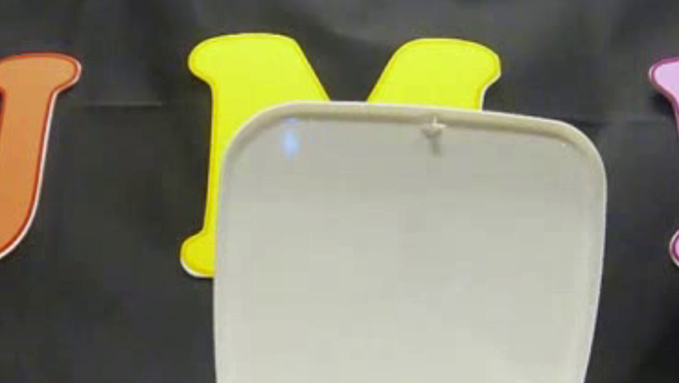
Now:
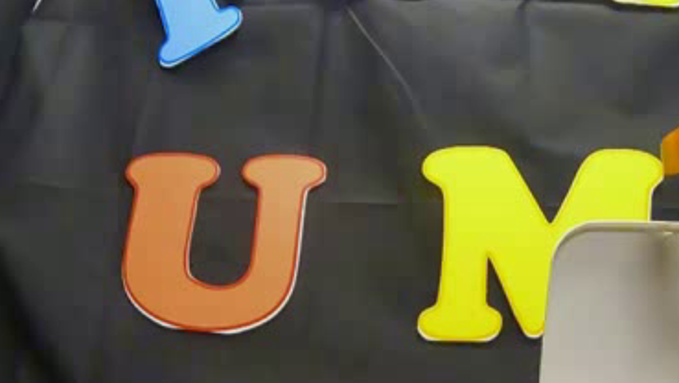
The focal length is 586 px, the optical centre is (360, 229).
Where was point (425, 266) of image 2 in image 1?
[190, 182]
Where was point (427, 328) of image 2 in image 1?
[190, 260]
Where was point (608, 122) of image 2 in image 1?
[432, 9]
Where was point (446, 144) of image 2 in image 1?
[221, 32]
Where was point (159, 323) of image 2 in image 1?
out of view
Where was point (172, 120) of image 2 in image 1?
out of view
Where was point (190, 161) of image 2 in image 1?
out of view
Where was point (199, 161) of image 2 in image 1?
out of view
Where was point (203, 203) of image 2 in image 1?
out of view
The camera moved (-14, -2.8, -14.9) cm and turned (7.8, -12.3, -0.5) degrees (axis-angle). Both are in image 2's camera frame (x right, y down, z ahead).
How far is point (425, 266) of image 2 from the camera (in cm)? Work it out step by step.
Match in image 1: (190, 182)
Lens distortion: too large to triangulate
Depth by eye ≈ 77.4 cm
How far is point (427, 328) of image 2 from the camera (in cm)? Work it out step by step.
Match in image 1: (190, 260)
Lens distortion: too large to triangulate
Depth by eye ≈ 75.2 cm
